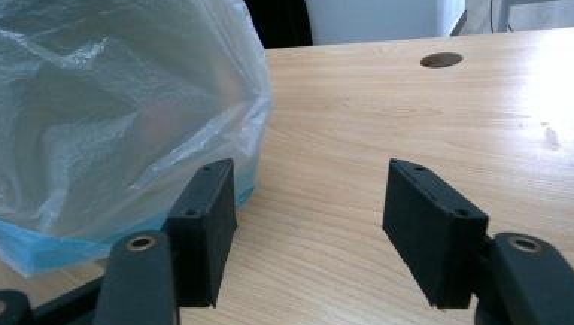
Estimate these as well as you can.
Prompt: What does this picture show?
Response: It shows an open black robot gripper above a wooden-looking table, with a see-through plastic bag on the left.

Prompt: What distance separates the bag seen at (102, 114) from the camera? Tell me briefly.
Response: About 16.9 centimetres from the camera.

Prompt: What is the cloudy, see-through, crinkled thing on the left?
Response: It is a plastic bag.

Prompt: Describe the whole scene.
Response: Two black gripper fingers reach in from the bottom of the view over a light wood-grain tabletop. A translucent plastic bag with a blue lower edge fills the left side, and there is a round hole in the tabletop toward the upper right. Bright light reflects off the right side of the surface.

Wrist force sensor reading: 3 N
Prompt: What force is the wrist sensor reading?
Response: 3 N

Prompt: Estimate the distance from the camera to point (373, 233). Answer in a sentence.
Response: It's roughly 22.5 centimetres from the lens.

